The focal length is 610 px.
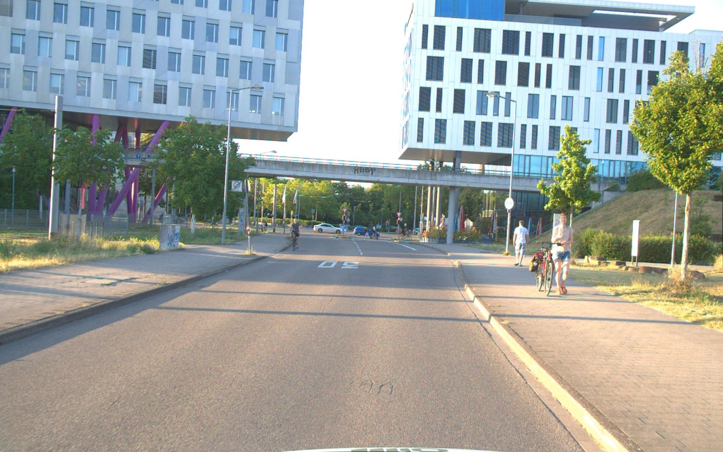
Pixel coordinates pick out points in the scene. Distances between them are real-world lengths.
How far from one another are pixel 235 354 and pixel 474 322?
4.41m

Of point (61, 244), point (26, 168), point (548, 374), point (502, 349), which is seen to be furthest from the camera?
point (26, 168)

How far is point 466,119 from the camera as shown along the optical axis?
71.3 meters

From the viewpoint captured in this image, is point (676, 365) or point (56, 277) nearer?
point (676, 365)

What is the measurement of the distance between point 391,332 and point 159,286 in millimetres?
6873

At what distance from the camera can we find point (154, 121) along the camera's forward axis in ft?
230

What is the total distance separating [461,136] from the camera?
71274 mm

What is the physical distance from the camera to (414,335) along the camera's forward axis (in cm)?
898

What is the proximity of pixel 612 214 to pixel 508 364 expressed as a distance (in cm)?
4870

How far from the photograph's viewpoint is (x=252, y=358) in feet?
23.5

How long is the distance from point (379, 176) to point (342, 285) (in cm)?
4365

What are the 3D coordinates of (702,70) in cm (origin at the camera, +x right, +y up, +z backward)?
(764, 329, -1385)

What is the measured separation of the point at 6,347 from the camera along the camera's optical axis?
7435 millimetres

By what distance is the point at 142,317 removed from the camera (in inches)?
397

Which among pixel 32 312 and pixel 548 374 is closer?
pixel 548 374

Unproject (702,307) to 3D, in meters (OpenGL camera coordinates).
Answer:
(6.53, -1.59, -11.87)

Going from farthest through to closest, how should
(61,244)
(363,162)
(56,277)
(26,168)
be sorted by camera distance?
1. (363,162)
2. (26,168)
3. (61,244)
4. (56,277)

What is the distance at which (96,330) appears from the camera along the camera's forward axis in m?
8.55

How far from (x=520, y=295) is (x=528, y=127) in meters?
61.2

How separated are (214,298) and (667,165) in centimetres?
1069

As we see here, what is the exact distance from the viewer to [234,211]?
49647 millimetres

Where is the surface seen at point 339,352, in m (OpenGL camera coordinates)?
(-0.34, -1.55, -7.60)

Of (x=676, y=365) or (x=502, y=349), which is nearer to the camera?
(x=676, y=365)
